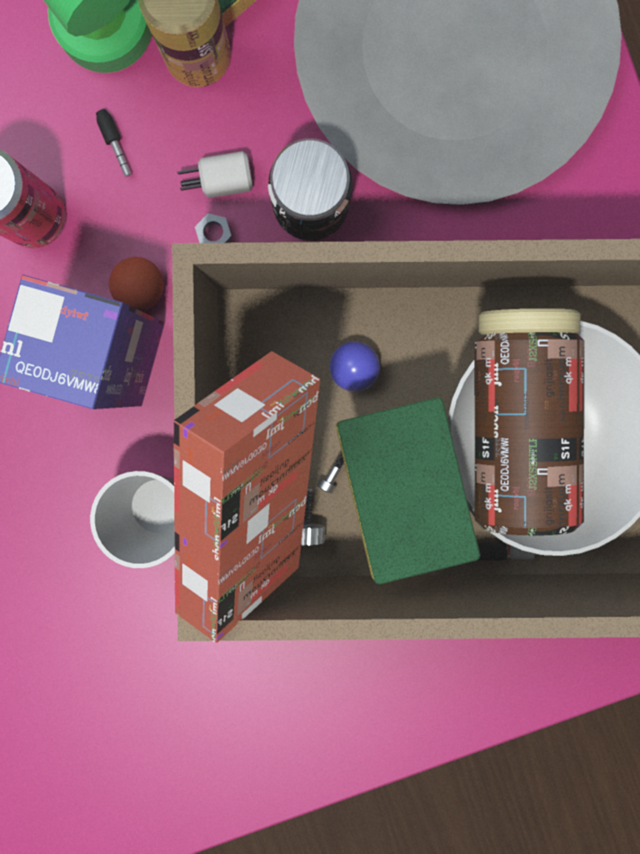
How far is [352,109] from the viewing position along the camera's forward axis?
84.2cm

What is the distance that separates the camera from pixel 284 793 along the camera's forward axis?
0.870 meters

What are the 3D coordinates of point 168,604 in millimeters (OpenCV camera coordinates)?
(-124, 145, 865)

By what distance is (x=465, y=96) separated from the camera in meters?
0.849

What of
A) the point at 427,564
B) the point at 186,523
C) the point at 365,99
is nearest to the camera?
the point at 186,523

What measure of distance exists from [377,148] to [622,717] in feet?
3.878

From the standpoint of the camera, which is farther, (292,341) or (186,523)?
(292,341)

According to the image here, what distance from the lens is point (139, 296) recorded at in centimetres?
81.9

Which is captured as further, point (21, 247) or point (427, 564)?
point (21, 247)

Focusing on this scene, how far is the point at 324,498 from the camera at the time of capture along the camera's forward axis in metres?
0.860

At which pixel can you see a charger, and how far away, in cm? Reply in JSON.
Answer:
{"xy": [221, 175], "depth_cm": 82.5}

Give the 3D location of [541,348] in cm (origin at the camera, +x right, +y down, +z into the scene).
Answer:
(14.2, -5.1, 68.1)

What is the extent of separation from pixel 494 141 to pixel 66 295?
37.8 centimetres

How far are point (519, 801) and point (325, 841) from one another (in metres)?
0.319

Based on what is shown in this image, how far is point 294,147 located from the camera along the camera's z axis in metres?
0.752

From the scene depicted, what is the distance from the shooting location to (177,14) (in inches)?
28.28

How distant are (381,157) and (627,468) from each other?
0.309m

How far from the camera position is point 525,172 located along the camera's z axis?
83.6 centimetres

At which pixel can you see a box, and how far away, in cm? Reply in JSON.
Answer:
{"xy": [78, 346], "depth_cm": 67.2}
